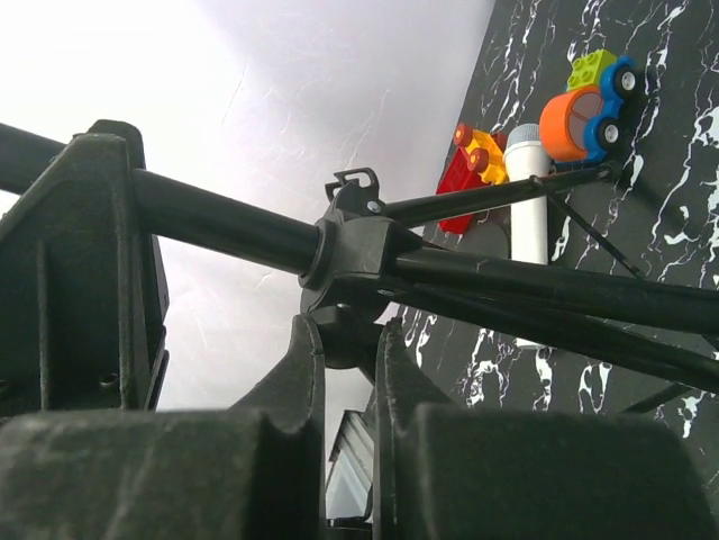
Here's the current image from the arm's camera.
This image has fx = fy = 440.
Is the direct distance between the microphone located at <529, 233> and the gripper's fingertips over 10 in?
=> yes
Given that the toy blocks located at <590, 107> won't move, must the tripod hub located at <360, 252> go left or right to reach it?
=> right
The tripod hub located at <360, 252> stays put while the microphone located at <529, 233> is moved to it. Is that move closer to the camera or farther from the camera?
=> closer
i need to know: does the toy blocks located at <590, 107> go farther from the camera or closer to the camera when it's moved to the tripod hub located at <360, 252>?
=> closer
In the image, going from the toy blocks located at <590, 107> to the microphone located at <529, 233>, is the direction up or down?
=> down
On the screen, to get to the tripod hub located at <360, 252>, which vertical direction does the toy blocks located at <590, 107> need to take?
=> down
